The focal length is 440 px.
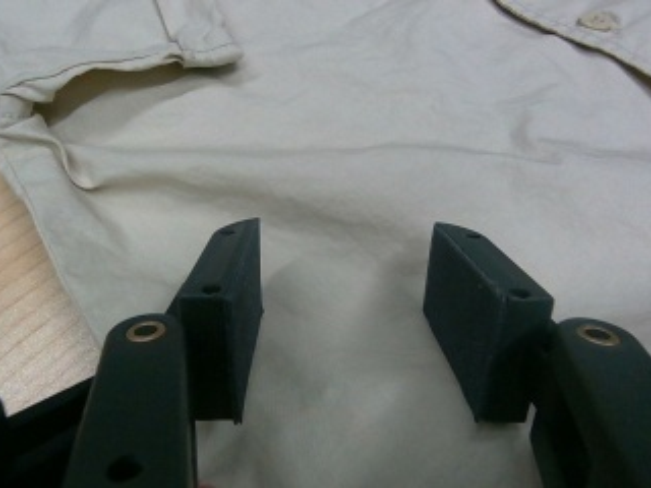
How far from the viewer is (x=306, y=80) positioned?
0.479 ft

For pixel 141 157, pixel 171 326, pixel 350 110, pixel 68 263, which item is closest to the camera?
pixel 171 326

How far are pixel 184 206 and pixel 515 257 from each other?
3.16 inches

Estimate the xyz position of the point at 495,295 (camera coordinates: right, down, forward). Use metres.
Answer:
(0.027, 0.008, 0.071)

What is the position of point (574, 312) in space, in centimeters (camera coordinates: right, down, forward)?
(5.5, 1.5, 9.9)

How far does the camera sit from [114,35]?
0.147 meters

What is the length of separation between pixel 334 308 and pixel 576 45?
145 mm

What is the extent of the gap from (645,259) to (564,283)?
34 mm

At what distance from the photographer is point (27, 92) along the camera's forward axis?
0.103 m

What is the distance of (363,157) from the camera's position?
13.1 centimetres

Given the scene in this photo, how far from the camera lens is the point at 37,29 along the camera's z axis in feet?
0.480

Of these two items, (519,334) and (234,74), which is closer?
(519,334)

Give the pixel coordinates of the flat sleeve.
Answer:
[127, 51]

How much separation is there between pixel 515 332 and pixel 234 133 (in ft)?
0.321

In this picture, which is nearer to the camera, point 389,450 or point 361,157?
point 389,450

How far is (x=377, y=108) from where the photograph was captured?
5.62 inches

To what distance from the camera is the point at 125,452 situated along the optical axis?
45 millimetres

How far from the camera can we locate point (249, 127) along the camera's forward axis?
0.446ft
